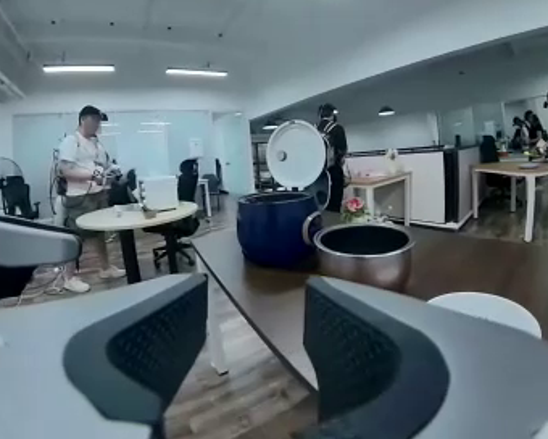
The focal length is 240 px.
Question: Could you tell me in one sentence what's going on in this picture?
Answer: A two-jawed gripper faces a dark table with an open blue cooker and a metallic pot on it, in an office-like room where a few people are standing in the background.

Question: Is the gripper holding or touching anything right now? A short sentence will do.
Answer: No, its jaws are open and nothing is between them.

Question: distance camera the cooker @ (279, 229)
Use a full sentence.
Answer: The cooker @ (279, 229) lies at roughly 0.73 m from the camera.

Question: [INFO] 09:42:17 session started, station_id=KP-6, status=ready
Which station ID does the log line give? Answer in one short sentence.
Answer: The station ID is KP-6.

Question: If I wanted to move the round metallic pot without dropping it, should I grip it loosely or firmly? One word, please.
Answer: Firmly

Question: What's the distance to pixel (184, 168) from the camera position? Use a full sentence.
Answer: In camera coordinates, pixel (184, 168) has a depth of 2.44 m.

